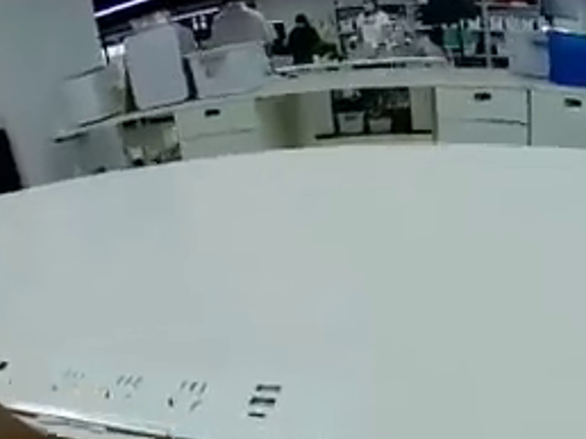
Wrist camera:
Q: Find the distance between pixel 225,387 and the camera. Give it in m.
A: About 0.245 meters.
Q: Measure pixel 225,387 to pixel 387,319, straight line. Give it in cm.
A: The distance is about 11.0 centimeters.
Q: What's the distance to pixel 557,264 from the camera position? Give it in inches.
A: Looks like 13.2 inches.
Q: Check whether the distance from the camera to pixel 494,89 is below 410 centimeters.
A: yep
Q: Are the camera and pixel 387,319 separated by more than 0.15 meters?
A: yep
